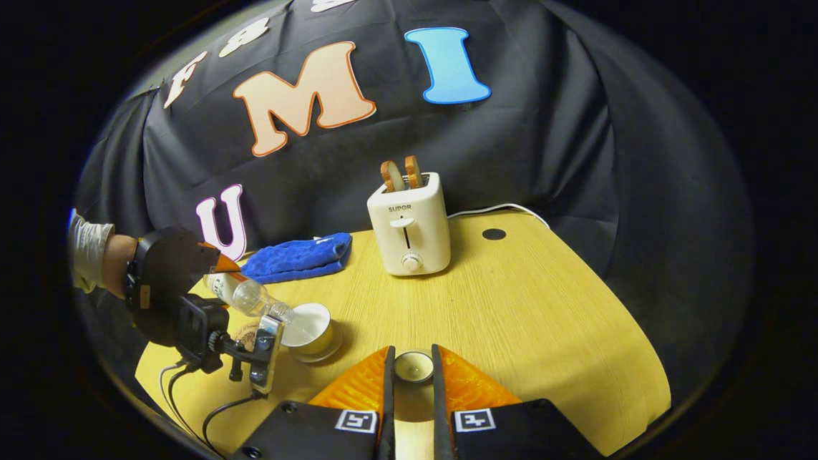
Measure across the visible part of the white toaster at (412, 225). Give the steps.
Physical size ≈ 12.5 cm
Edge pixels: (374, 233), (447, 219)
Size in pixels = √((447 − 374)² + (233 − 219)²) = 74 px
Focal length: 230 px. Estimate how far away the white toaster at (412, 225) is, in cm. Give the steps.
Distance from the camera = focal length × physical size ÷ size in pixels = 230 × 12.5 ÷ 74 = 38.9 cm
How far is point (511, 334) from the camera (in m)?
0.259
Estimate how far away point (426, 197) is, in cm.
34.4
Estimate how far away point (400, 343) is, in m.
0.287
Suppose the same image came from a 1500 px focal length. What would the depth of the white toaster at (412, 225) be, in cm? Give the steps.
Distance from the camera = focal length × physical size ÷ size in pixels = 1500 × 12.5 ÷ 74 = 253.4 cm
